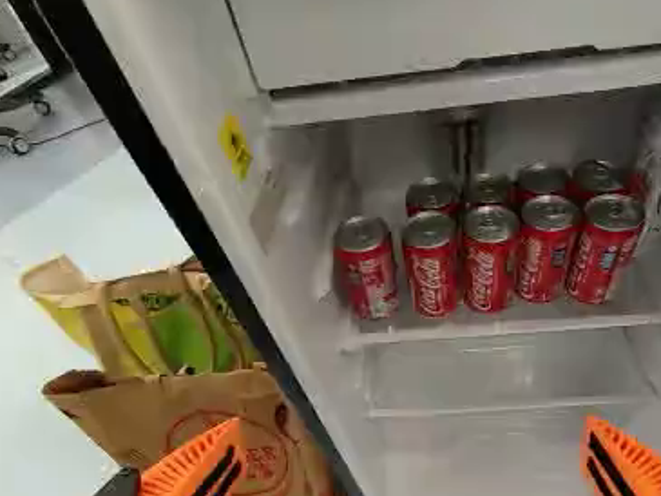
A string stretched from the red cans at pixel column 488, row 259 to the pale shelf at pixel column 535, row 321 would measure 0.093 meters.
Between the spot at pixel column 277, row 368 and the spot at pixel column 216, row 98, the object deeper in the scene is the spot at pixel column 277, row 368.
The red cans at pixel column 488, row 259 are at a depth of 0.397 meters.
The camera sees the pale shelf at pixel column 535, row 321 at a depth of 0.418 meters.
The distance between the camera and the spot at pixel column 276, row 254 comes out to 0.331 meters.
